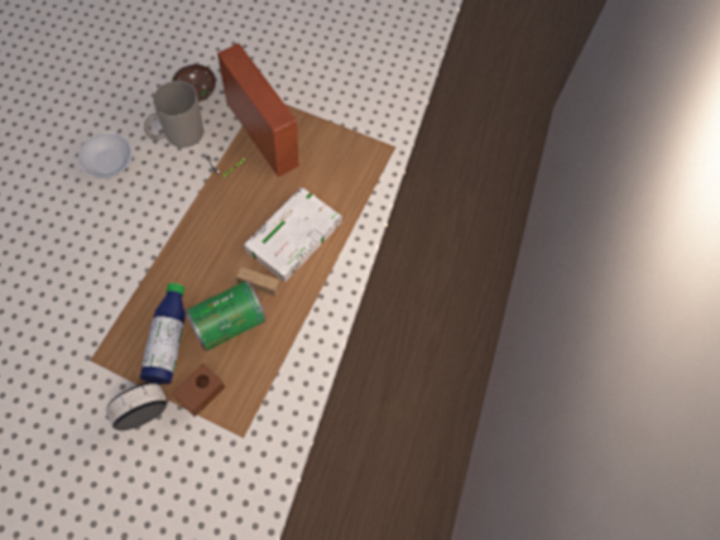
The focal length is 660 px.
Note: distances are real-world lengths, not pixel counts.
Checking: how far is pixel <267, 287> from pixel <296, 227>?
121 mm.

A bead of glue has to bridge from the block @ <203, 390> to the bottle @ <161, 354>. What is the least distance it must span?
16 mm.

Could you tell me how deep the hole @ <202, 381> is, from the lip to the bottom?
32 mm.

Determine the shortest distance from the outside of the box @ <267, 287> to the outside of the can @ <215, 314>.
9 mm.

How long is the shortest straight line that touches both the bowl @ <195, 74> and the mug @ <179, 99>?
17 mm.

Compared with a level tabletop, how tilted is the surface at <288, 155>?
90 degrees.

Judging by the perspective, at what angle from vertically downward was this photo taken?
25 degrees.

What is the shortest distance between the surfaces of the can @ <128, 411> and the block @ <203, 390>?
11 mm.

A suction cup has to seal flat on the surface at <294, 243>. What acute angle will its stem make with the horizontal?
90 degrees.

